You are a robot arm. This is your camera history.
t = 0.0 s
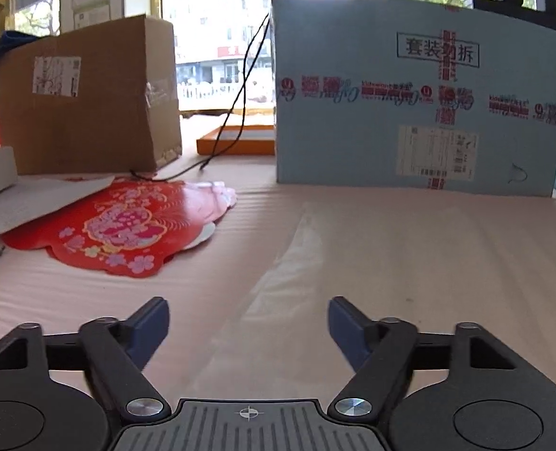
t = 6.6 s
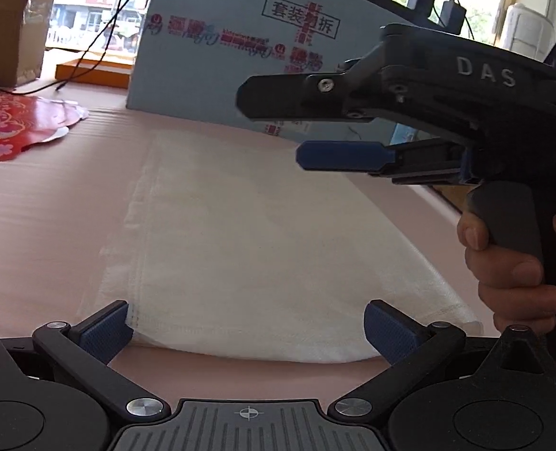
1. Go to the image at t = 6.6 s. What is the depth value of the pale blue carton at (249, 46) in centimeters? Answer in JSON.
{"value_cm": 49.6}
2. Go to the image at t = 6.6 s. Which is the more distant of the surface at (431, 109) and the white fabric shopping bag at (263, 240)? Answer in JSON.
{"value": "white fabric shopping bag at (263, 240)"}
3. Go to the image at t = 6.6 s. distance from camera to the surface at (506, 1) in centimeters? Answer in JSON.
{"value_cm": 203.3}
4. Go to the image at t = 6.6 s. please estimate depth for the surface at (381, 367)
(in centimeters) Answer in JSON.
{"value_cm": 17.7}
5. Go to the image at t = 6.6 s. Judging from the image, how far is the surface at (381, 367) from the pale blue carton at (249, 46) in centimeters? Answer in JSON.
{"value_cm": 48.5}
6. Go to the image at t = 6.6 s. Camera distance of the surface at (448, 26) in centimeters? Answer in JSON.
{"value_cm": 56.4}
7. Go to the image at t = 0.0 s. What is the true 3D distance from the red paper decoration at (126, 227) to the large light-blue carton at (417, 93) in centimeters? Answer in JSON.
{"value_cm": 41.5}
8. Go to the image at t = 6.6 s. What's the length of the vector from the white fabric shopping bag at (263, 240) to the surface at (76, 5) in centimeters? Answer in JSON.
{"value_cm": 330.5}
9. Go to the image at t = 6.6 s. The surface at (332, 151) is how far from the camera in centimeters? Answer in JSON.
{"value_cm": 18.4}
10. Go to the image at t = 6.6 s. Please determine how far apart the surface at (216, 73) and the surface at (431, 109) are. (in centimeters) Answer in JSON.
{"value_cm": 46.9}
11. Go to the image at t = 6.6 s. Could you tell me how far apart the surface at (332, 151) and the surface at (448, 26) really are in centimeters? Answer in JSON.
{"value_cm": 60.4}
